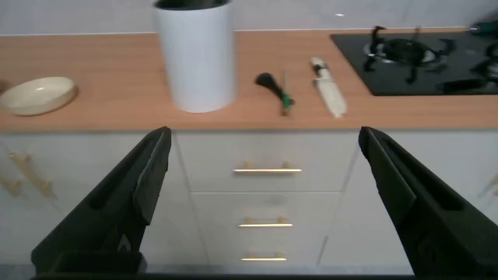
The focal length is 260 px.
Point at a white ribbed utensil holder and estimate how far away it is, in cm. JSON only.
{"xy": [197, 53], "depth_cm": 43.3}
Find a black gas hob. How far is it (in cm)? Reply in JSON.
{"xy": [421, 57], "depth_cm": 67.2}
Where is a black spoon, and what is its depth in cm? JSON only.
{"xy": [271, 86], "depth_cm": 56.6}
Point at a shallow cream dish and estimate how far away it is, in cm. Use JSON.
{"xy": [38, 95], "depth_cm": 57.5}
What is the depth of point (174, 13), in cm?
39.4
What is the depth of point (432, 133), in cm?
51.2
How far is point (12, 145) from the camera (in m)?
0.553
